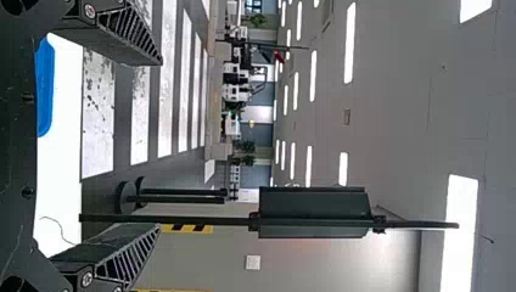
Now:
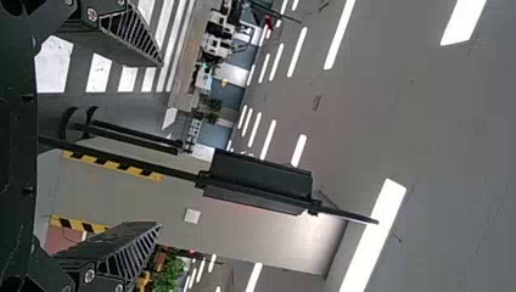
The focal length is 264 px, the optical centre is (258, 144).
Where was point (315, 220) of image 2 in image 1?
[384, 239]
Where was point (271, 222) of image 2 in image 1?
[337, 252]
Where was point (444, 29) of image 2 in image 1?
[459, 6]
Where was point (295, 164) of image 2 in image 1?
[343, 184]
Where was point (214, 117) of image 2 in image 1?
[251, 159]
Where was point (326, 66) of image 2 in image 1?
[346, 80]
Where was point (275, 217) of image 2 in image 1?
[339, 245]
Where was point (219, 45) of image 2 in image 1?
[238, 91]
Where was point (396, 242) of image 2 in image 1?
[487, 244]
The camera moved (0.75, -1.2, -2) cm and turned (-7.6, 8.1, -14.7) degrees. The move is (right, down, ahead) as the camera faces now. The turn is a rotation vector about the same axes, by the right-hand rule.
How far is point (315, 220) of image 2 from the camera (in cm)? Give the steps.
Same point in image 1: (384, 239)
Lens distortion: small
Corrected for the turn = (384, 239) rotated by (7.6, -8.1, 14.7) degrees = (316, 219)
Shift in x = 316 - 315 = 1 px, too small to triangulate
Depth ~ 260.4 cm
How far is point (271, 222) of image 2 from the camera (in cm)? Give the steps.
Same point in image 1: (337, 252)
Lens distortion: small
Corrected for the turn = (337, 252) rotated by (7.6, -8.1, 14.7) degrees = (272, 222)
Shift in x = 272 - 271 = 1 px, too small to triangulate
Depth ~ 251.3 cm
